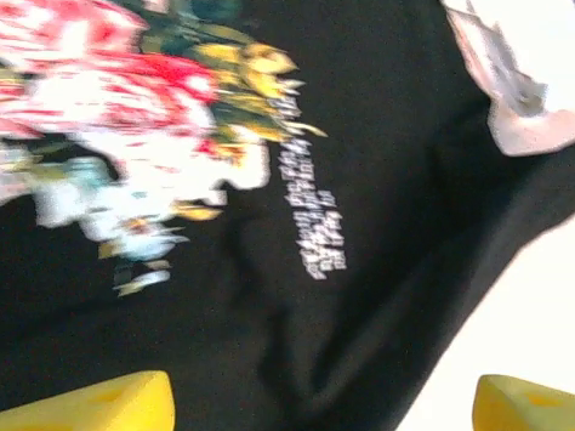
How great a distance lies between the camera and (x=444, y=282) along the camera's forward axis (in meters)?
0.26

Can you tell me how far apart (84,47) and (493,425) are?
0.755 ft

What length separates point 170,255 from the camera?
0.705ft

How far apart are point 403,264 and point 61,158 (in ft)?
0.64

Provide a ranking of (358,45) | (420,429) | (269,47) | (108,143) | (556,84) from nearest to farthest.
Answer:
(108,143) → (420,429) → (269,47) → (358,45) → (556,84)

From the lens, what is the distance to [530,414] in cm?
6.9

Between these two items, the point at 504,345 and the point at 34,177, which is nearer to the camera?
the point at 34,177

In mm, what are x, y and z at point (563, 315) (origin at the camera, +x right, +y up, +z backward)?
(224, -81, -368)

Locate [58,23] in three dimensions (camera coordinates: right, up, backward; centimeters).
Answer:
(-10.6, 8.9, -22.6)

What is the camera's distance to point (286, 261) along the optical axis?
0.25 m

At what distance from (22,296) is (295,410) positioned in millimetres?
124

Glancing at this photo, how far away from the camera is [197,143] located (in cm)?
24.2

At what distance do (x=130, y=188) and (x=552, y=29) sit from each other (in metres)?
0.42

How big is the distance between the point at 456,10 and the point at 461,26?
15 millimetres

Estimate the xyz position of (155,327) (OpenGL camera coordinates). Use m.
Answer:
(-0.055, -0.047, -0.199)

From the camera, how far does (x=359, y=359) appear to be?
24.5cm

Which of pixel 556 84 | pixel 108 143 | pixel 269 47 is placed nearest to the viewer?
pixel 108 143

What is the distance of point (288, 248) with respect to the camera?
250 mm

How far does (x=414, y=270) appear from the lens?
0.931 ft

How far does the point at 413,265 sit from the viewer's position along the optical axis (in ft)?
0.95

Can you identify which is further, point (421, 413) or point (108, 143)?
point (421, 413)

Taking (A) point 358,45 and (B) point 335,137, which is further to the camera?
(A) point 358,45

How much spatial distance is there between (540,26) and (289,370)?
0.39 meters
